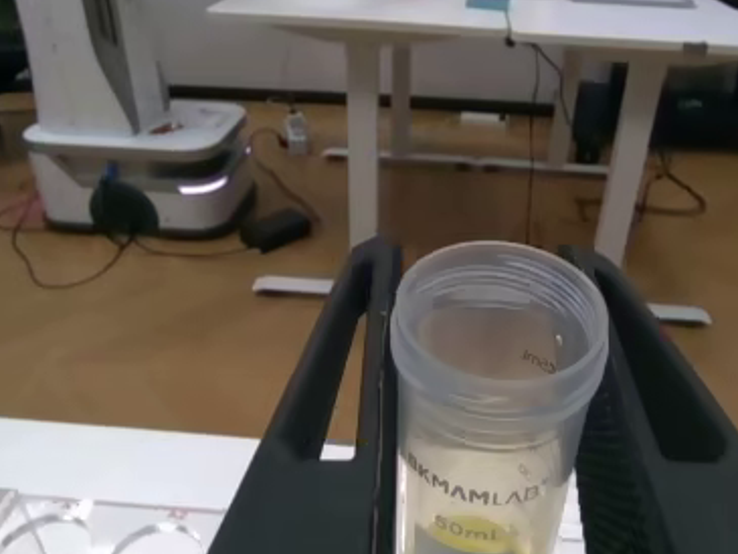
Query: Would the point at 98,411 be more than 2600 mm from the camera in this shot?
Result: nope
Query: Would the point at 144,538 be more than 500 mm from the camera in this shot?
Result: nope
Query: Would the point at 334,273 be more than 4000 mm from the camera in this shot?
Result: nope
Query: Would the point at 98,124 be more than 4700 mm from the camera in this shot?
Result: nope
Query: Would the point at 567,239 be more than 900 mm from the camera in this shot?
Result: yep
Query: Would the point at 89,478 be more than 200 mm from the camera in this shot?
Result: yep
